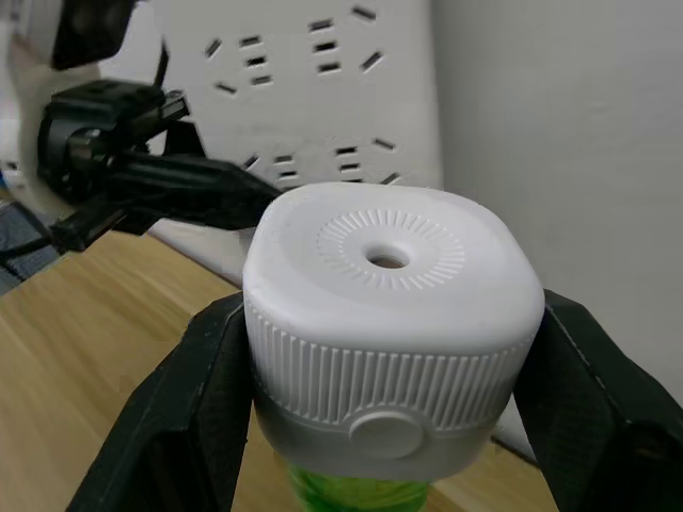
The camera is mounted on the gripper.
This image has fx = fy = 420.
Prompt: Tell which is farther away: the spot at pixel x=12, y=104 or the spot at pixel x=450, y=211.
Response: spot at pixel x=12, y=104

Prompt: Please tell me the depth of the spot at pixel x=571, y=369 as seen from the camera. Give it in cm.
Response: 6.9

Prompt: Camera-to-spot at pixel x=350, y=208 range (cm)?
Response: 9.9

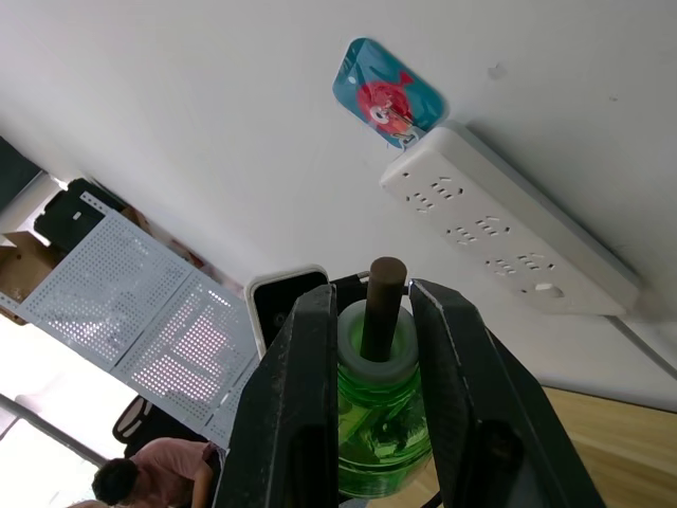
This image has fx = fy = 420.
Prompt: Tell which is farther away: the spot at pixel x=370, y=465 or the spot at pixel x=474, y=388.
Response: spot at pixel x=370, y=465

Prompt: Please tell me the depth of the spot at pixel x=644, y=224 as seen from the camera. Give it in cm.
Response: 24.9

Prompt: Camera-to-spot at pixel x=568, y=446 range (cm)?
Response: 6.1

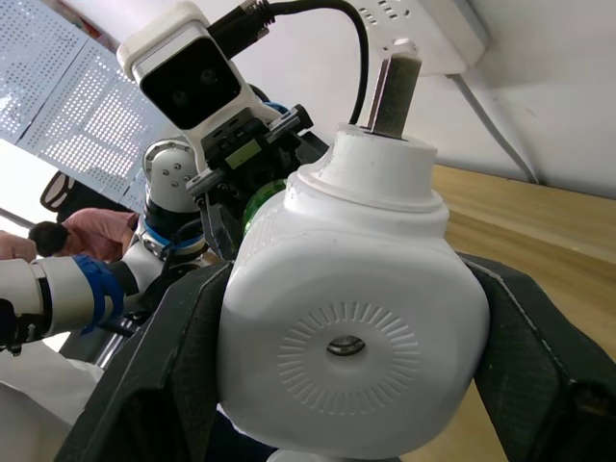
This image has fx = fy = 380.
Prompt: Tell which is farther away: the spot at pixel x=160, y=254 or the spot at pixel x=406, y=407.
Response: spot at pixel x=160, y=254

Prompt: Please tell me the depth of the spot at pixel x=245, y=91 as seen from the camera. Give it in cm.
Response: 19.6

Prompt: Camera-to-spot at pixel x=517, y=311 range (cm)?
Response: 7.0

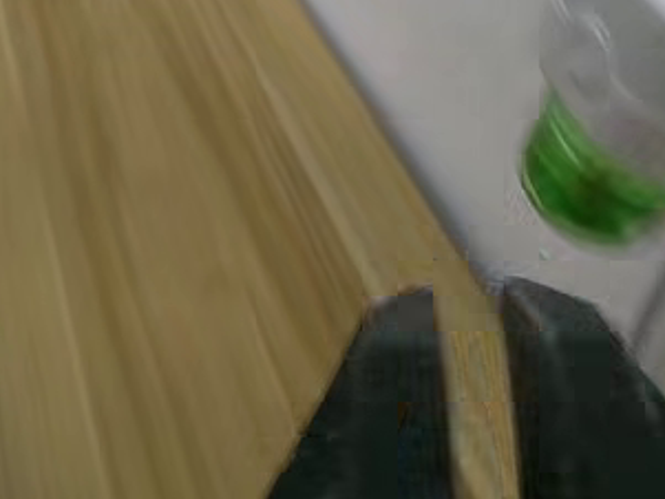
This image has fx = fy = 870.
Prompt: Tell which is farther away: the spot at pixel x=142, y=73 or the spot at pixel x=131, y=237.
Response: spot at pixel x=142, y=73

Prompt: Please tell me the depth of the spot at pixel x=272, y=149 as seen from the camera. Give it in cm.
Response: 52.0

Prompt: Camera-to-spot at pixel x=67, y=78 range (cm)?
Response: 55.7

